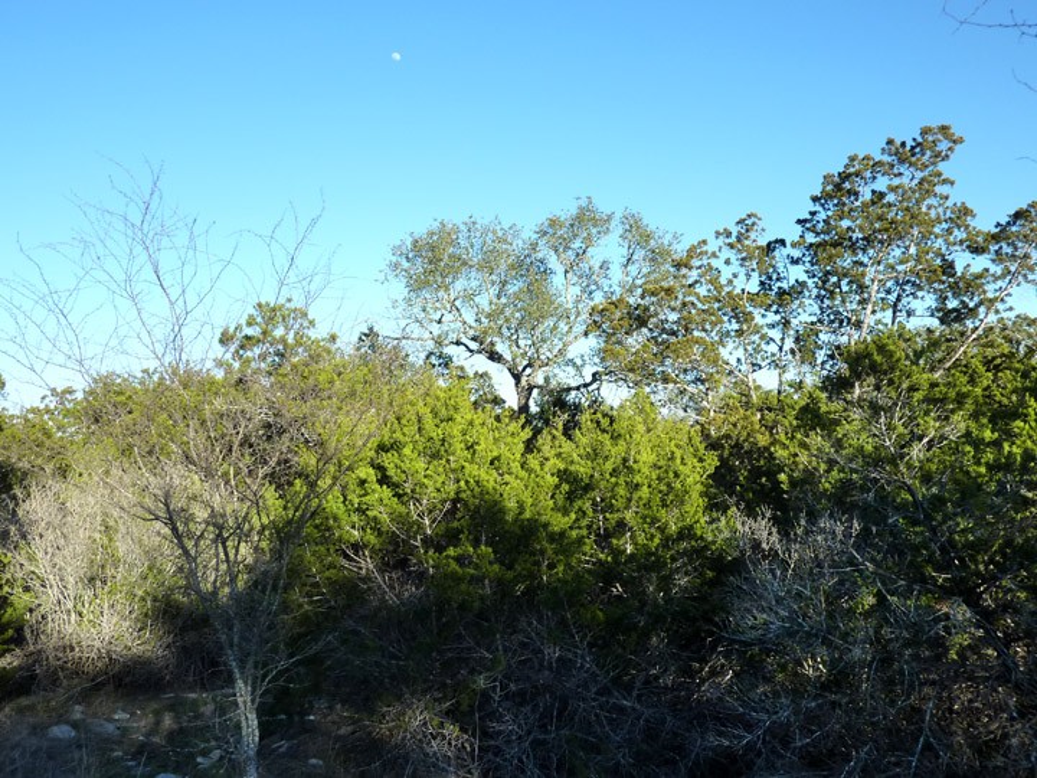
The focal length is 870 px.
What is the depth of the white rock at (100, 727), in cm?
950.0
